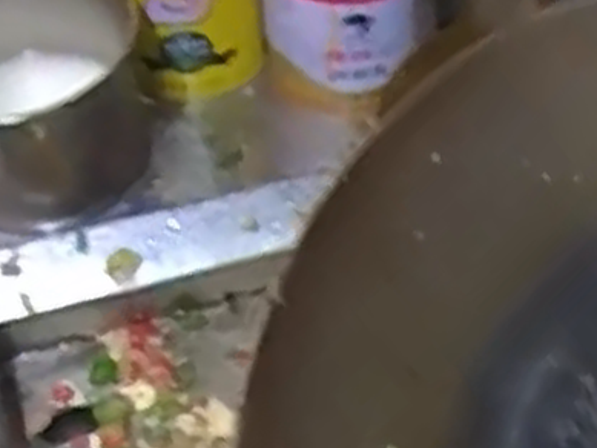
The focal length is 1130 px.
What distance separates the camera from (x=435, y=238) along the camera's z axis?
0.494 metres

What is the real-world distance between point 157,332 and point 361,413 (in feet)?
0.753

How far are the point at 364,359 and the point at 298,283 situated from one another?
0.158ft

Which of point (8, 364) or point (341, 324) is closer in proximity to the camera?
point (341, 324)

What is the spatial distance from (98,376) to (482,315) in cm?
23.7

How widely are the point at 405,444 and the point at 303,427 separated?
6.0cm

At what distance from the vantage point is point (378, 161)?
18.26 inches

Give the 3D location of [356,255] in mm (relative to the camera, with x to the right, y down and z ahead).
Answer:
(24, 13, 469)

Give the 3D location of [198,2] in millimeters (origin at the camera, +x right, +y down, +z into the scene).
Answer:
(-55, -125, 657)

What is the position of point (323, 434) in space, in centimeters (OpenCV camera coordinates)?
(1.0, 8.3, 43.9)

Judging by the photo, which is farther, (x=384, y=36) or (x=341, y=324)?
(x=384, y=36)

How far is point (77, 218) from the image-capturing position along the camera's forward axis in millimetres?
668

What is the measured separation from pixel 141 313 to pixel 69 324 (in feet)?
0.132

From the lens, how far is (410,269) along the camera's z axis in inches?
19.25

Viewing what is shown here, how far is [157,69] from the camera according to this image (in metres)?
0.692

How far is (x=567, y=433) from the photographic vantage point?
51.2cm

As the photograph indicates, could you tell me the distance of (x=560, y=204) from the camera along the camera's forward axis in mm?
520

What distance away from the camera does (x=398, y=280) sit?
19.11 inches

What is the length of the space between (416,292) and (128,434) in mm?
207

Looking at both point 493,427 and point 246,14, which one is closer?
point 493,427

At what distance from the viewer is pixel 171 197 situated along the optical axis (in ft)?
2.238
